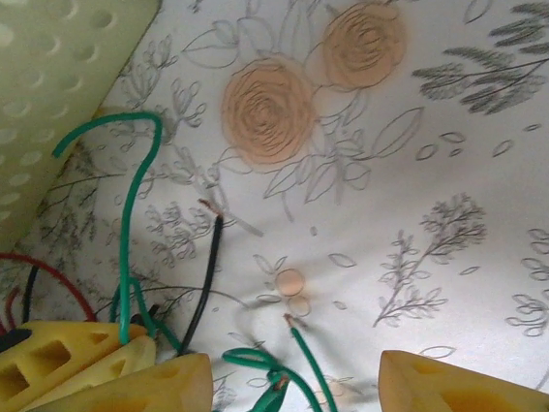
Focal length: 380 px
**Question:** my fingertips and the pale yellow perforated plastic basket at <54, 51>: how far apart? Reply in plain English.
**Answer:** From the fingertips, the distance to the pale yellow perforated plastic basket at <54, 51> comes to 13.5 centimeters.

